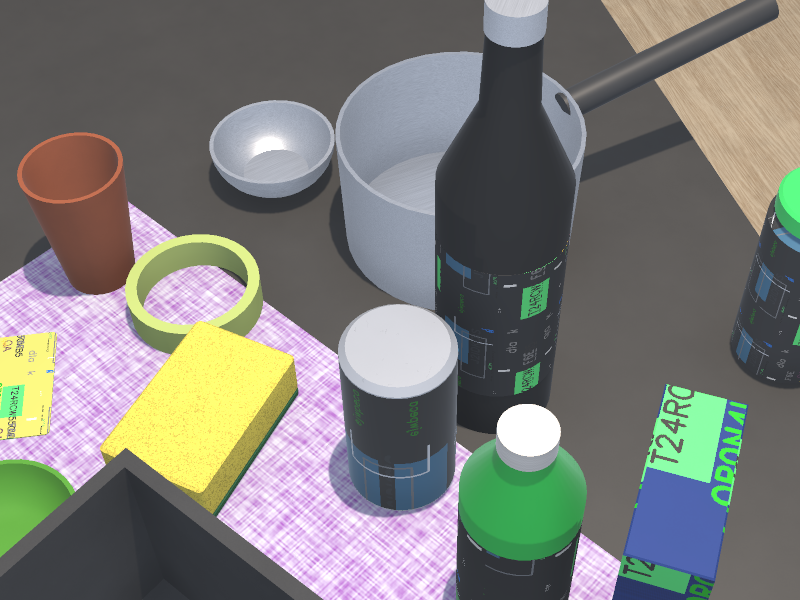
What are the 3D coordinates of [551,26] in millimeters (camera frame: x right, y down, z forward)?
(132, -238, 1043)

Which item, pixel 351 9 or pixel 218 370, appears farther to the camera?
pixel 351 9

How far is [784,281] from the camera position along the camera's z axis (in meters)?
0.715

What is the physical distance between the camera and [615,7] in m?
2.238

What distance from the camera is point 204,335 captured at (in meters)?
0.769

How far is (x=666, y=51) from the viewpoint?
2.767 feet

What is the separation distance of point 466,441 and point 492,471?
0.595 ft

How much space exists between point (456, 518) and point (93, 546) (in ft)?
0.714

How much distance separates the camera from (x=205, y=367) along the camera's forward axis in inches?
29.59

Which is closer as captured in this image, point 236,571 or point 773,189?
point 236,571

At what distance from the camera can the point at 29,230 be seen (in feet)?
2.926

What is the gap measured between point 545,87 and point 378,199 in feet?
0.543

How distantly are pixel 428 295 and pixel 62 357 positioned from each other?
9.89 inches

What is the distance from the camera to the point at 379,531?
71.7 cm

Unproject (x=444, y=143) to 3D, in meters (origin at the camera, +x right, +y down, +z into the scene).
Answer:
(0.034, -0.121, 0.928)

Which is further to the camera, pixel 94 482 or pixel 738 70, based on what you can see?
pixel 738 70

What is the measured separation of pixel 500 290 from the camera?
659 mm
